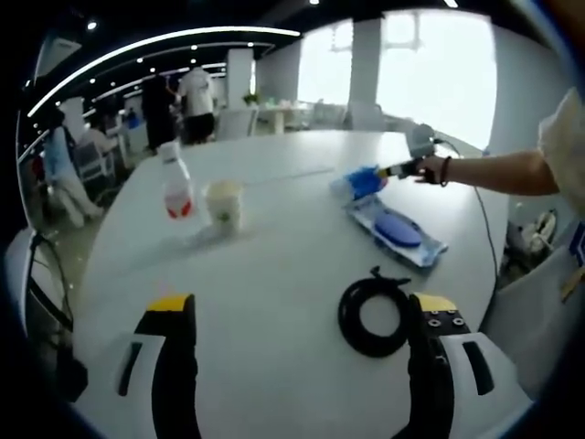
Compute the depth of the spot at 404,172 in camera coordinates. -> Approximately 387 mm.
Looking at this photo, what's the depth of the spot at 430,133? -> Approximately 317 mm.
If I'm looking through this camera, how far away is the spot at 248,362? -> Approximately 158 mm.
